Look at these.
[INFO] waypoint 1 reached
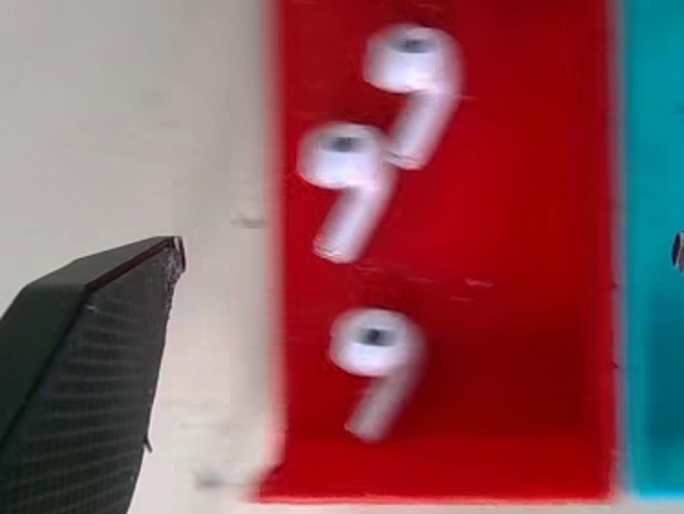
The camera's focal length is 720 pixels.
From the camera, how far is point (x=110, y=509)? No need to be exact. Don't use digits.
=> eight centimetres
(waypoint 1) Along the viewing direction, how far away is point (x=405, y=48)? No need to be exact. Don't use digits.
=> sixteen centimetres
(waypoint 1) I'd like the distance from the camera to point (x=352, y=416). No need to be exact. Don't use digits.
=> eighteen centimetres
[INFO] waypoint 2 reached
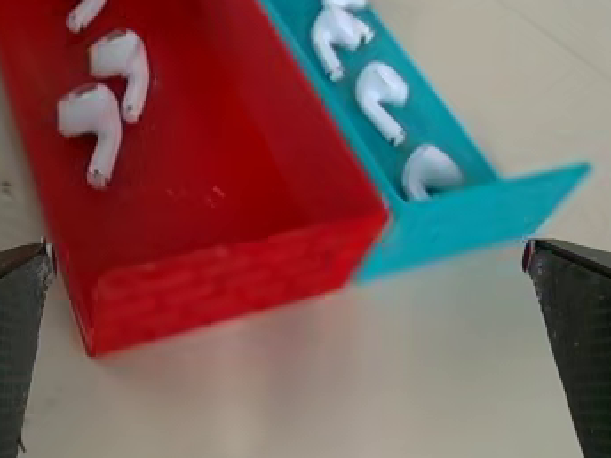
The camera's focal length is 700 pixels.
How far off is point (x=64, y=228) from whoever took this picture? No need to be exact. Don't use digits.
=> nineteen centimetres
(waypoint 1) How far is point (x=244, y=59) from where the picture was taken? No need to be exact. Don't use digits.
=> eighteen centimetres
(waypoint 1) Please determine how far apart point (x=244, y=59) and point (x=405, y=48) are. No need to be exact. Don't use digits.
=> five centimetres
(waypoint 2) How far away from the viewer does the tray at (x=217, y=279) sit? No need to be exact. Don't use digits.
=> seventeen centimetres
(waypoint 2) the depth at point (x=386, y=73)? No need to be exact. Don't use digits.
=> twenty-five centimetres
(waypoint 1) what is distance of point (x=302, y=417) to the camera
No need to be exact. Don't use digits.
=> eighteen centimetres
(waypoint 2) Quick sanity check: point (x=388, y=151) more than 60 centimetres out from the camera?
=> no
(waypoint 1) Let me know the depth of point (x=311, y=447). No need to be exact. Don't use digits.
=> eighteen centimetres
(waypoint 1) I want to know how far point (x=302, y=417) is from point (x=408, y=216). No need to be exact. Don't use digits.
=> six centimetres
